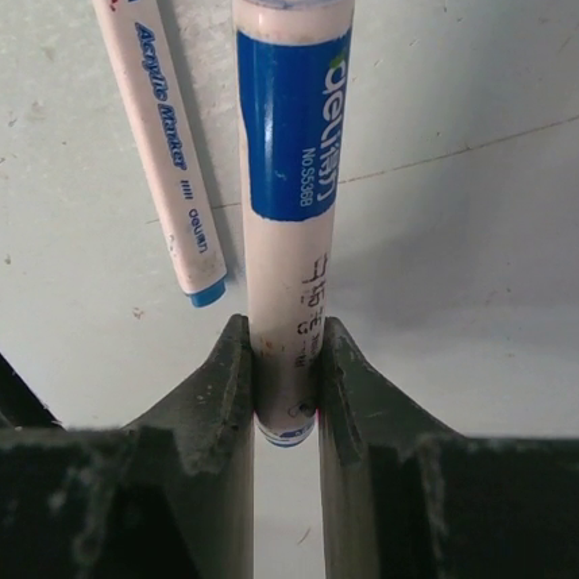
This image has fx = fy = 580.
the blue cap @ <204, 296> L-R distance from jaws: 2.2 cm to the left.
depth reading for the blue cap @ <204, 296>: 15.3 cm.
